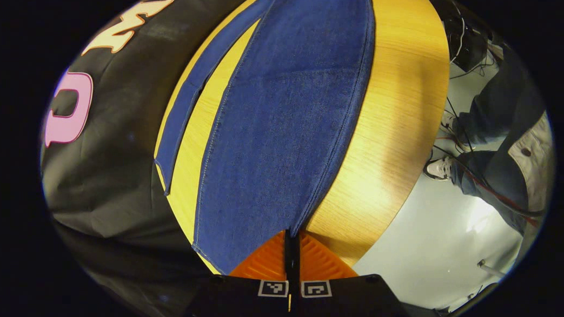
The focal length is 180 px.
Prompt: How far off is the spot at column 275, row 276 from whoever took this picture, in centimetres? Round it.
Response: 7 cm

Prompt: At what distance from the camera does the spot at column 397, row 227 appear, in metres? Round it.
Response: 0.66 m

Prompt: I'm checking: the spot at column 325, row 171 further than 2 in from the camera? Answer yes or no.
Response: Yes

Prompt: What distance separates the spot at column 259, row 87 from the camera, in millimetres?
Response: 173 mm

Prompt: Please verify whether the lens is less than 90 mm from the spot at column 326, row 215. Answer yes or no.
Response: No

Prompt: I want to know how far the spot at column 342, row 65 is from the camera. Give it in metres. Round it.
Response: 0.12 m

